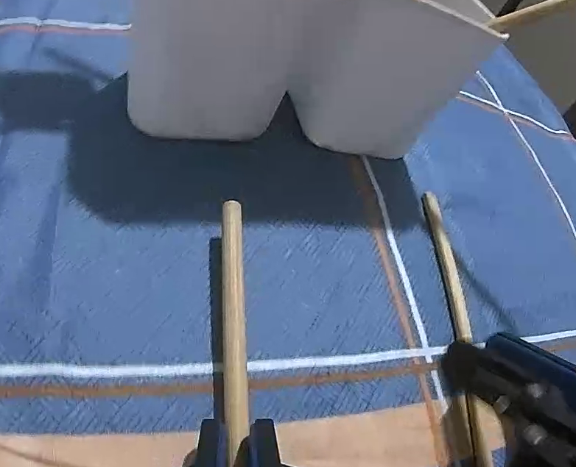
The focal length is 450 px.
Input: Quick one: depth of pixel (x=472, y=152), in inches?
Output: 11.1 inches.
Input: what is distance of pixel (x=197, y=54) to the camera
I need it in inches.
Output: 6.0 inches.
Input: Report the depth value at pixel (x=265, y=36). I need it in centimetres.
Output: 15.3 centimetres.
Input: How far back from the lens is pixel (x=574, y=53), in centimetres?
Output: 118.1 centimetres.
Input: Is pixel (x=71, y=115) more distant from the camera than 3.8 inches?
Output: Yep.
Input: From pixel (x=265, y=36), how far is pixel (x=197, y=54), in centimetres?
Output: 2.5 centimetres.
